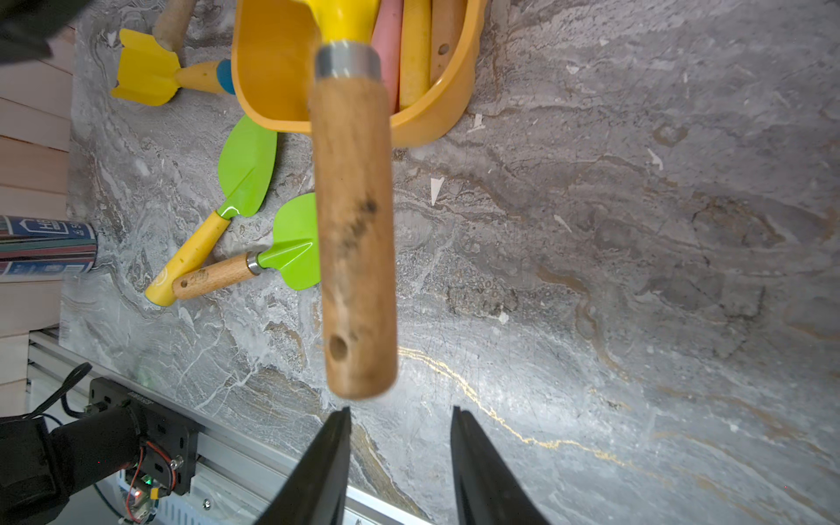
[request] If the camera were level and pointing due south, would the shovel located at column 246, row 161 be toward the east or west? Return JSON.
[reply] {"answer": "east"}
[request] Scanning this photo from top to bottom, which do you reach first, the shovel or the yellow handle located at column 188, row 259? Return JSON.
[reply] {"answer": "the shovel"}
